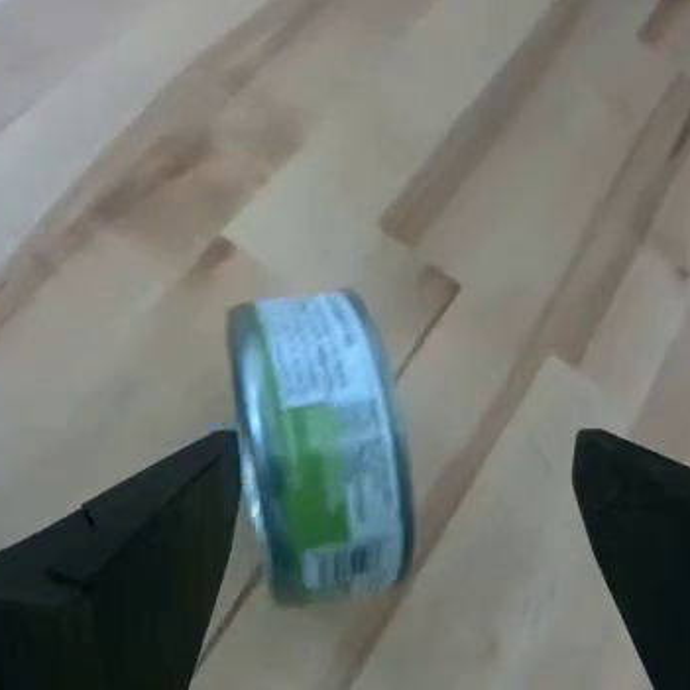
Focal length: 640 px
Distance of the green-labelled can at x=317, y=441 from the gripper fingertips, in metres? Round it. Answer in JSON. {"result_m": 0.04}
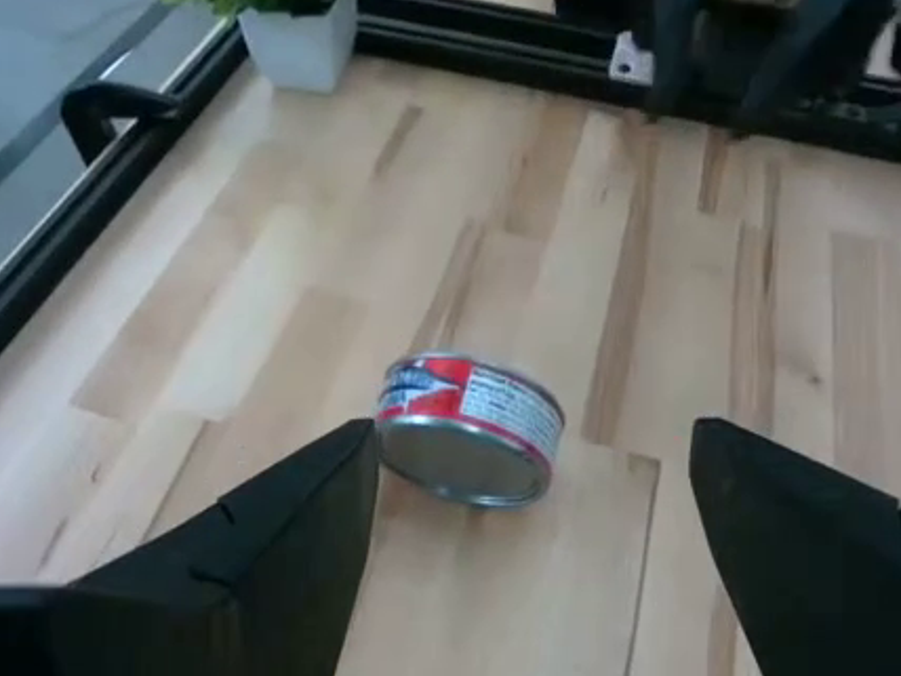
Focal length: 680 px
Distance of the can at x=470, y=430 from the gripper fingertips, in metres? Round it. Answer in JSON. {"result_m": 0.16}
